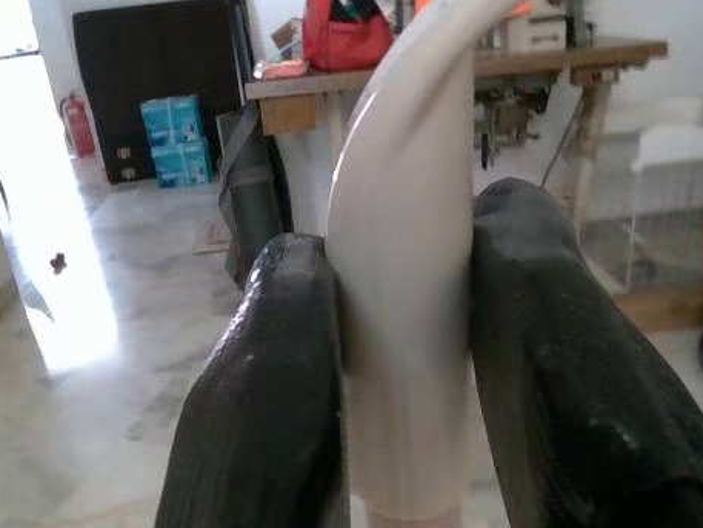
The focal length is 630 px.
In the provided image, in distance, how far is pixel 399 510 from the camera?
10.8cm

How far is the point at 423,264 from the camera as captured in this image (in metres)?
0.081

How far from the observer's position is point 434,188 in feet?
0.252

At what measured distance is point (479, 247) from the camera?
0.087 meters

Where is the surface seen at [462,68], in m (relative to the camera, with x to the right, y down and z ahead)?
(0.013, -0.023, 0.072)

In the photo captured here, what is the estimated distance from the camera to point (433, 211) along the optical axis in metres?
0.078

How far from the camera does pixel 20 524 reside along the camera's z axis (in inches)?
46.35

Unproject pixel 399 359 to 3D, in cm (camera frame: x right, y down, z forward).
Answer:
(0.7, 1.4, 8.9)

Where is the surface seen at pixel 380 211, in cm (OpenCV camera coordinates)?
(0.4, -0.7, 7.8)

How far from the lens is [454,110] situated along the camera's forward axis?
7.5 cm

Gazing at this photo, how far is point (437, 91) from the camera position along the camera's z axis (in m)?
0.071

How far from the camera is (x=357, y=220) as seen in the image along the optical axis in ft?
0.261
